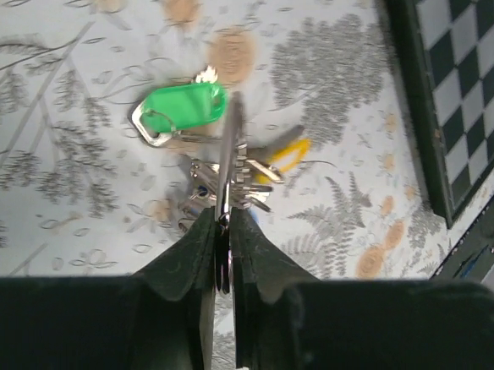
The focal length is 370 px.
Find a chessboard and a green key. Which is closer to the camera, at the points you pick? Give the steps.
Chessboard: pixel (481, 17), depth ≈ 30.4 cm
Green key: pixel (183, 107), depth ≈ 18.6 cm
Compare the depths: 18.6 < 30.4
Closer to the camera: green key
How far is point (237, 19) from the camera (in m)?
0.195
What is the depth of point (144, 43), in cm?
17.0
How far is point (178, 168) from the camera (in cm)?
19.7
